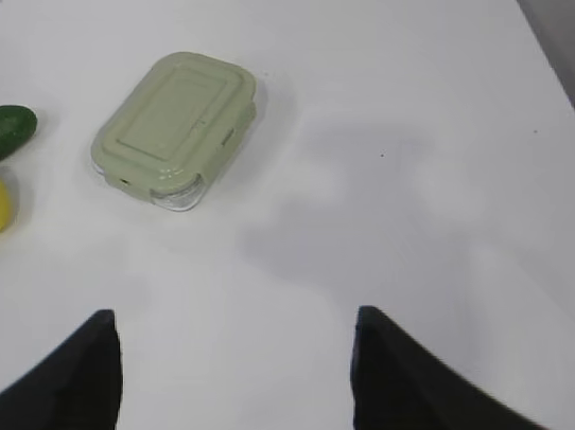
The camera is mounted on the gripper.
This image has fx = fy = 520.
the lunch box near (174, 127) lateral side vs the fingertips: left
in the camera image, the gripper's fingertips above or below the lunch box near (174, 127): below
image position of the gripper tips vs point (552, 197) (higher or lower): lower
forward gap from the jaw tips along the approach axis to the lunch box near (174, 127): 0.318 m
